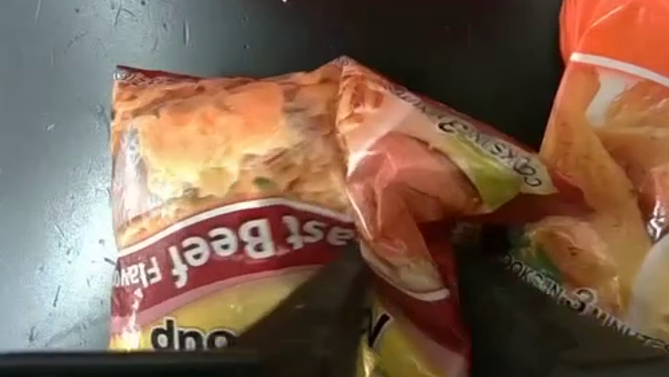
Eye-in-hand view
From where the picture was taken, the red beef-flavour packet at column 233, row 182 is about 9.8 centimetres away.
For the point at column 43, row 209 versus the point at column 617, row 182, the deeper object is the point at column 43, row 209.
From the viewpoint of this photo, the point at column 246, row 277 is 9.5 centimetres away.
The camera sees the point at column 180, row 258 at a depth of 9.9 centimetres.
Of the point at column 310, row 42 and the point at column 464, row 264, the one nearer the lens is the point at column 464, row 264.
